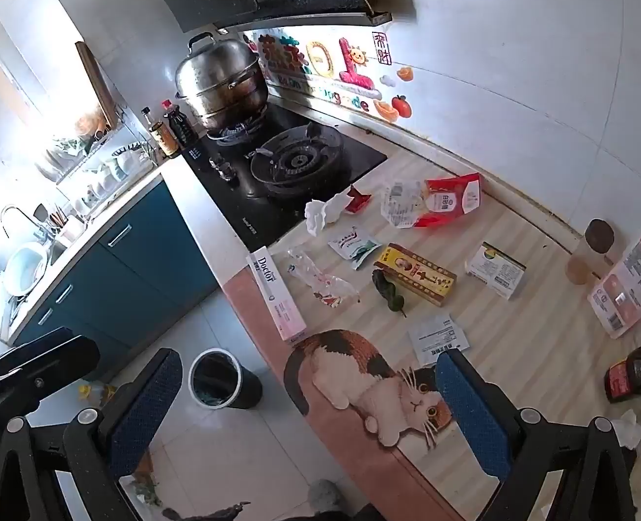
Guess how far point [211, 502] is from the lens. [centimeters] roughly 96.9 centimeters
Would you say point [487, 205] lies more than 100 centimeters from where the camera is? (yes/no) no
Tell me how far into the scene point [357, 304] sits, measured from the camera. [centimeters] roughly 49.8 centimeters
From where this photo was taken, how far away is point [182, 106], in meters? roughly 0.938 meters
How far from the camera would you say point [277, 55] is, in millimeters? roughly 838 millimeters
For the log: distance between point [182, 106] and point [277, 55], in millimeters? roughly 397 millimeters
